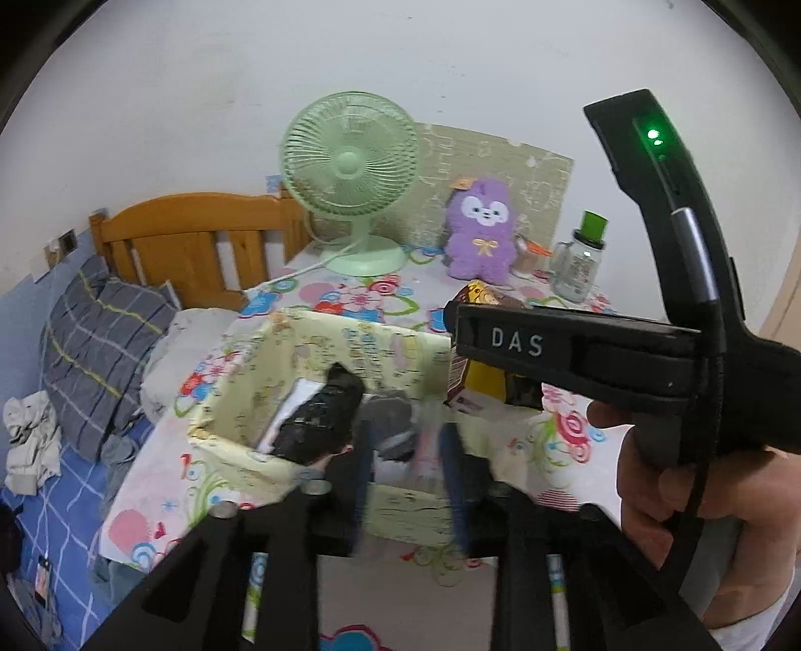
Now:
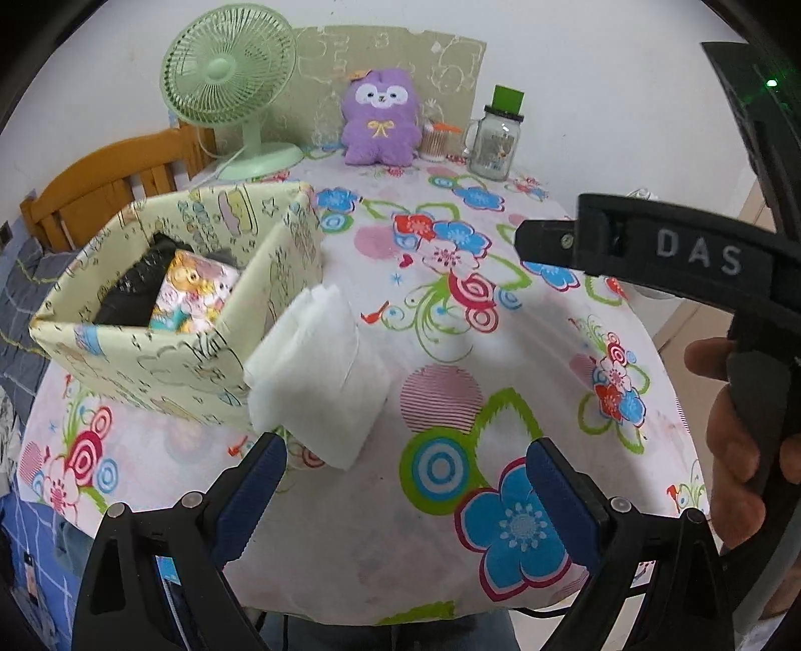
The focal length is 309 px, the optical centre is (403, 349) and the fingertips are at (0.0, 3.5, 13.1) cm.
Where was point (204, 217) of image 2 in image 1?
[370, 349]
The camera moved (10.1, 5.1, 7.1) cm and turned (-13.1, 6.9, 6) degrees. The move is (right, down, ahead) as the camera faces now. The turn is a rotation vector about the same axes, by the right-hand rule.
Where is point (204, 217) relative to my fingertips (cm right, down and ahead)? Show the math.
Match in image 1: (370, 349)
Lens distortion: too large to triangulate
Depth by eye: about 20.1 cm
Right of the camera: about -16.7 cm
Down from the camera: about -11.1 cm
From the fingertips = (right, down, depth) - fingertips = (-16.7, -11.1, 20.1) - (0.0, 3.5, 13.1) = (-16.7, -14.6, 7.0) cm
Would closing now pinch that exact spot? no
